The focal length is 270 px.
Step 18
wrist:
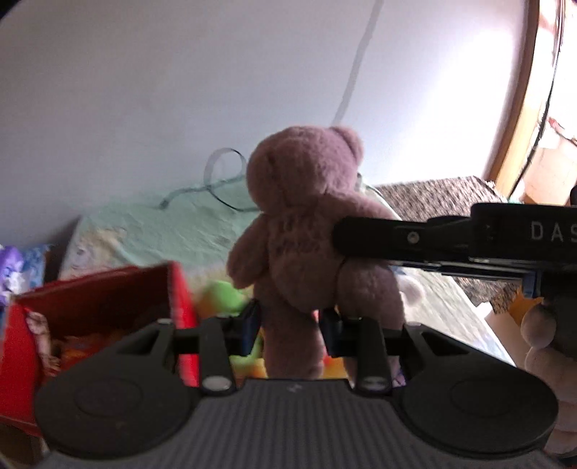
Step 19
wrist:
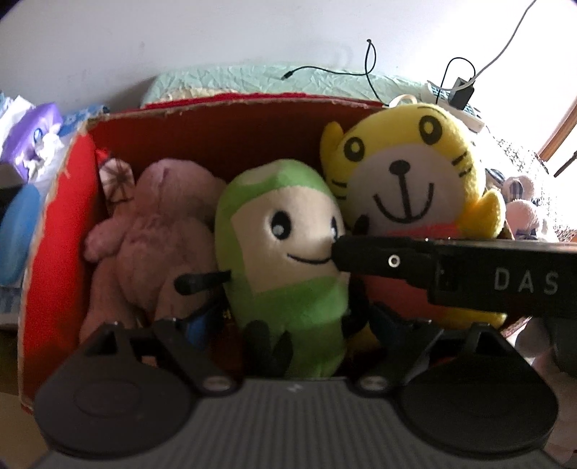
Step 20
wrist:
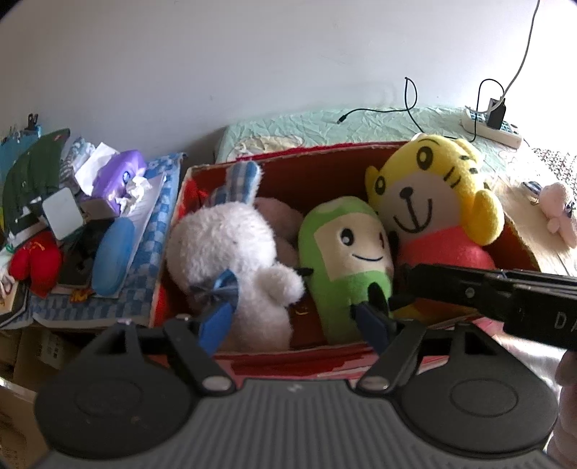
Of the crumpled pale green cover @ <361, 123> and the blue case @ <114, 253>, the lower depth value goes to the blue case.
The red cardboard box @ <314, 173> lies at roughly 27 cm from the camera.
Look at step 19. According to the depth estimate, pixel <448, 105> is 47 cm from the camera.
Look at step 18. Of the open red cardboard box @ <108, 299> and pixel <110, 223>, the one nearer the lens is the open red cardboard box @ <108, 299>.
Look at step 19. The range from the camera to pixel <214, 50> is 42 cm.
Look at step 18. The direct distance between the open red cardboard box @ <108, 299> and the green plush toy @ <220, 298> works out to 15 cm.
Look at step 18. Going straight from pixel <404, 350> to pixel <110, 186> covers 72 cm.
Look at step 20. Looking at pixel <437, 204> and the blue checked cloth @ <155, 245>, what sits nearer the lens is pixel <437, 204>.
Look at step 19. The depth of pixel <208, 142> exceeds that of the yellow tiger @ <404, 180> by 4 cm.
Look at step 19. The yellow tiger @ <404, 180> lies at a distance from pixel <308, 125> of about 9 cm.
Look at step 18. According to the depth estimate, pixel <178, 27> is 38 cm from the camera.
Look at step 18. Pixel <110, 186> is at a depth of 55 cm.
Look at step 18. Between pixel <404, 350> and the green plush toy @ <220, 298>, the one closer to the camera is pixel <404, 350>.
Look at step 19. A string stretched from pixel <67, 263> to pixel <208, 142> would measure 13 cm.
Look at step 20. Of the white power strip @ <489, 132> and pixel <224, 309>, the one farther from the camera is the white power strip @ <489, 132>.
